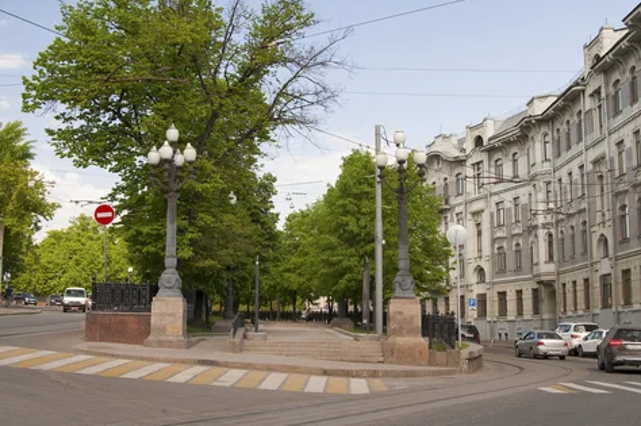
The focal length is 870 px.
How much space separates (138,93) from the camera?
3142 cm

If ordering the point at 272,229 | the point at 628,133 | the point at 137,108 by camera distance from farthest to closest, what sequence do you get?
the point at 272,229, the point at 628,133, the point at 137,108

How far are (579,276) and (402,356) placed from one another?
1267 inches

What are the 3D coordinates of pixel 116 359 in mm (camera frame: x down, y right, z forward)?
(3636, -5066, 21762)

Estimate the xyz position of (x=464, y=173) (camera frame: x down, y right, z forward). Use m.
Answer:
(-3.25, 11.93, 71.37)

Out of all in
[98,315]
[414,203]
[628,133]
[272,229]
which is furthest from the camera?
[272,229]

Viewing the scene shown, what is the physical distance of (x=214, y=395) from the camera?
1607 centimetres

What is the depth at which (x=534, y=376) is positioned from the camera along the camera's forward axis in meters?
24.3

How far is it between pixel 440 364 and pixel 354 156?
2993 cm

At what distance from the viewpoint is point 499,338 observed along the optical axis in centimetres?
6560

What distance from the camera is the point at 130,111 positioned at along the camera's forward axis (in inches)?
1265

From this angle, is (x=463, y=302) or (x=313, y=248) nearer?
(x=313, y=248)

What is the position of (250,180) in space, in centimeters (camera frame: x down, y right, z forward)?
(-134, -288, 3585)

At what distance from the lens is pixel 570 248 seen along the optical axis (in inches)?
2158

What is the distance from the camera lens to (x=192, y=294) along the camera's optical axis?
4243cm

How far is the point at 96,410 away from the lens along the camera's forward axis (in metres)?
13.4

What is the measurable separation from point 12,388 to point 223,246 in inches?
815

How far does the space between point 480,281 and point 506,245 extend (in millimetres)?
5237

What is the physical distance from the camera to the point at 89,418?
1255cm

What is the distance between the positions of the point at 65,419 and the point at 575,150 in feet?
152

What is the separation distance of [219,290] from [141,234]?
1937 centimetres

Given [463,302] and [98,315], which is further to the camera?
[463,302]

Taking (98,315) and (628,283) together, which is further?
(628,283)
